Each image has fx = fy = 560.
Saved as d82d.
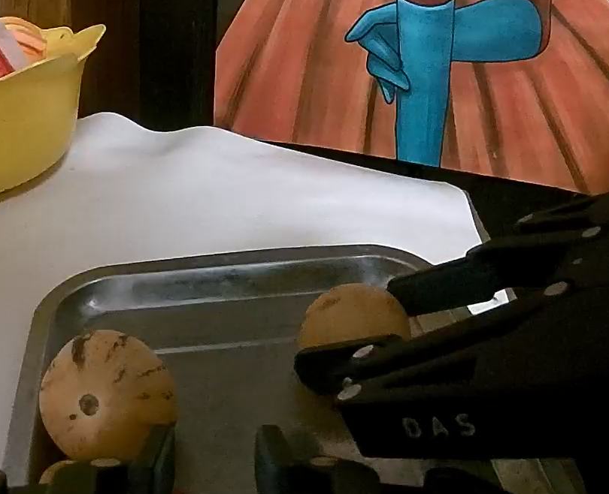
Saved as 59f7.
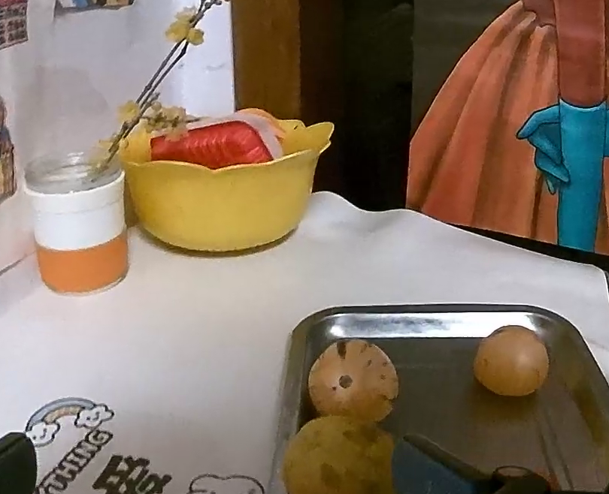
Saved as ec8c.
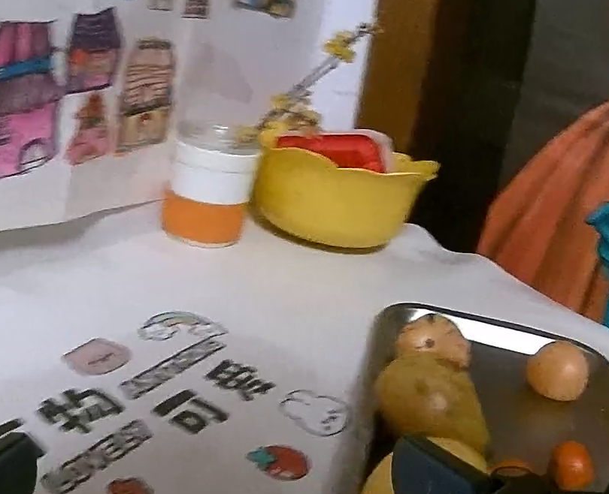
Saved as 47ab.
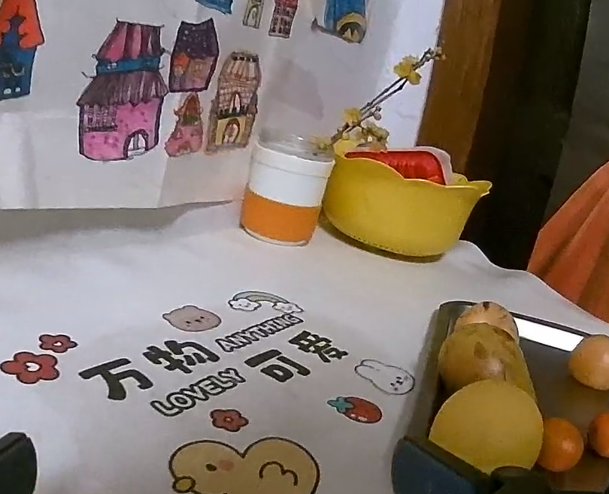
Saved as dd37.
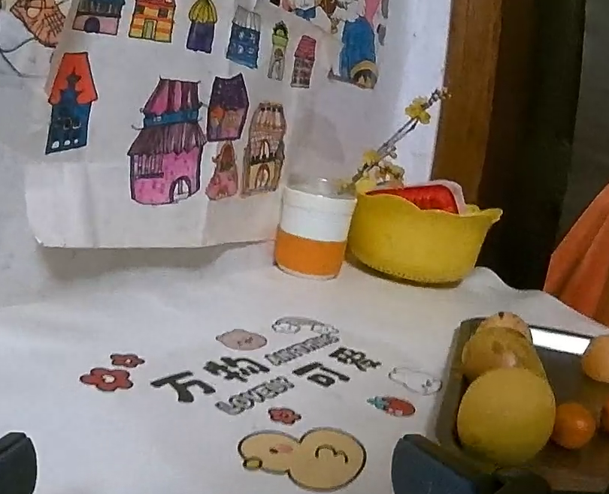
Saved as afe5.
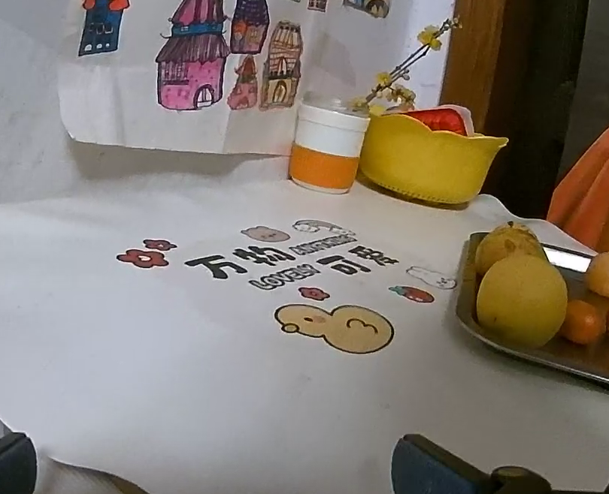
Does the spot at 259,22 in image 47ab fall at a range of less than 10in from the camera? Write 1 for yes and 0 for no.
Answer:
0
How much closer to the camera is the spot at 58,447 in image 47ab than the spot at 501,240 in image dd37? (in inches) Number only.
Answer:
30.5
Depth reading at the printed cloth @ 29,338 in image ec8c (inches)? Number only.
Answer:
12.0
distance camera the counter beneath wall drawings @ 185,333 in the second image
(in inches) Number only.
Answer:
15.5
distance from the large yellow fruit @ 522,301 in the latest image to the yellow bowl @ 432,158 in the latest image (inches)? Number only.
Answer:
14.6
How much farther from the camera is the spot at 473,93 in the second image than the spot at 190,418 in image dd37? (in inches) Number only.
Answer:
18.4
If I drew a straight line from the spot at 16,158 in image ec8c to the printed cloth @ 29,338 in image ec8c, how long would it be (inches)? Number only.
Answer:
5.3
